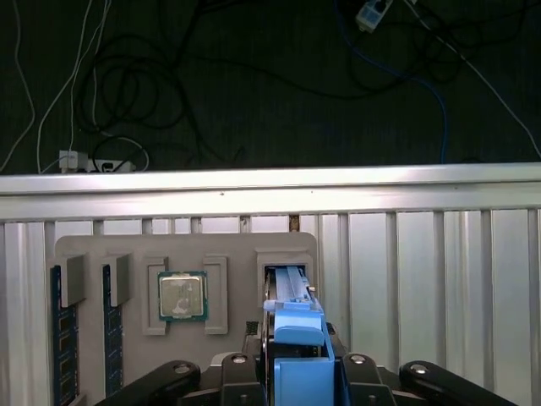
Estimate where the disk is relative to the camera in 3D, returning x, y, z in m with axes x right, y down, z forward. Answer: (0.008, 0.043, 0.123)
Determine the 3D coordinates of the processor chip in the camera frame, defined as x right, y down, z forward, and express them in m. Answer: (-0.067, 0.068, 0.254)
